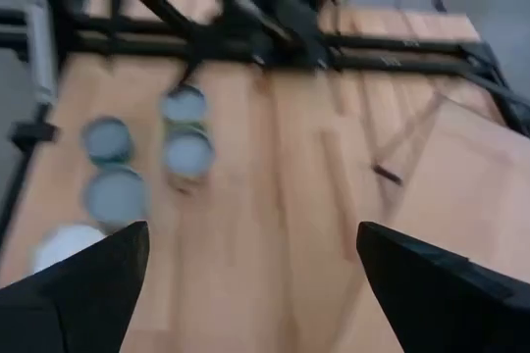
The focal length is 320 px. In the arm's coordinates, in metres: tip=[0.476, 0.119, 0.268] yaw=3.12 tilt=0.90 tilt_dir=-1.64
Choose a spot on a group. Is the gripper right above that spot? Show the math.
Group: at (187, 155)
Where the gripper would land: (223, 325)
Offset right in the picture ~ -0.048 m
Offset up in the picture ~ 0.180 m
Picture right, in the arm's axes = (cos(yaw), sin(yaw)) = (cos(3.12), sin(3.12)) = (-1.000, 0.022)
Picture up, in the arm's axes = (-sin(yaw), cos(yaw)) = (-0.022, -1.000)
Move = offset right * picture right + offset up * picture up = -0.048 * (-1.000, 0.022) + 0.180 * (-0.022, -1.000) = (0.044, -0.181) m
Goal = tip + move = (0.476, 0.119) + (0.044, -0.181) = (0.520, -0.062) m
Distance to move = sqrt(0.044**2 + (-0.181)**2) = 0.186 m
Lined up (within 0.02 m)? 0.186 >= 0.02, so no
